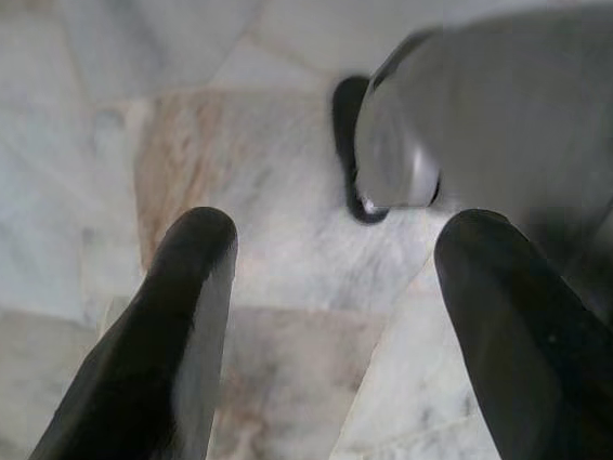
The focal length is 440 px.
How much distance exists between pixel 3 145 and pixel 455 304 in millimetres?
672

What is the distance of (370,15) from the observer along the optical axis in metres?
0.517

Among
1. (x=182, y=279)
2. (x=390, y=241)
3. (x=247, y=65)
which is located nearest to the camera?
(x=182, y=279)

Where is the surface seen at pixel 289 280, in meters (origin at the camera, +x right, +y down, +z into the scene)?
(-0.024, 0.073, 0.627)

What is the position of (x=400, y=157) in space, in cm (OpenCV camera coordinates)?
(4.9, -3.8, 23.0)

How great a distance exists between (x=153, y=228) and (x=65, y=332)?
0.230 metres

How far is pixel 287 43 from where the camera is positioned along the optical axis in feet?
1.744

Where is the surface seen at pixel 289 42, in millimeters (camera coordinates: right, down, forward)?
(-21, -230, 531)

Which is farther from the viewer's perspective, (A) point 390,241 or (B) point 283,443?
(B) point 283,443

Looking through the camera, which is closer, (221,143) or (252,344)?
(221,143)

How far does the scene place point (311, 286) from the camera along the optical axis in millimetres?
628

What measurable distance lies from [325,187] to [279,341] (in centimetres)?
24.4

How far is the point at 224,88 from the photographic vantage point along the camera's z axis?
55.3 centimetres

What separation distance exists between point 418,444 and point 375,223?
1.255 feet

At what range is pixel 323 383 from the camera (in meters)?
0.675

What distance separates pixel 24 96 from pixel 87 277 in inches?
10.29

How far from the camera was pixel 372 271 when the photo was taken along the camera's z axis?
0.616 m

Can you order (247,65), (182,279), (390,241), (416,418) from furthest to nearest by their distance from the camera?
(416,418)
(390,241)
(247,65)
(182,279)

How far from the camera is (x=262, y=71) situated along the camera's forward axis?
544 mm

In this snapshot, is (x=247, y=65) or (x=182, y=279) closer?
(x=182, y=279)

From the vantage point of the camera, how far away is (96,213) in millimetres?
612

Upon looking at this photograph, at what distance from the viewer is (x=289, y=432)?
2.312 ft
